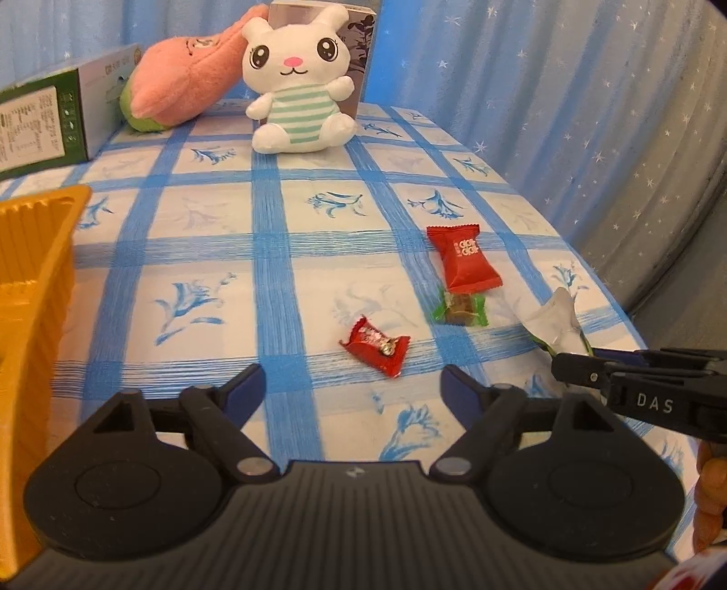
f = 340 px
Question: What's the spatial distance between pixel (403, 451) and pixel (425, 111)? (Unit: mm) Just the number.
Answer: 670

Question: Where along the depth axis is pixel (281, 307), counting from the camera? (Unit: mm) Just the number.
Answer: 224

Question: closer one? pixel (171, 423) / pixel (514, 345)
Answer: pixel (171, 423)

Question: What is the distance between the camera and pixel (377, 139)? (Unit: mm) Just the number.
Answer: 454

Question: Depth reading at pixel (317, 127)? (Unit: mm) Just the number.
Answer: 347

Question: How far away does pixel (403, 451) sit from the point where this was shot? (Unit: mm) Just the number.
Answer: 171

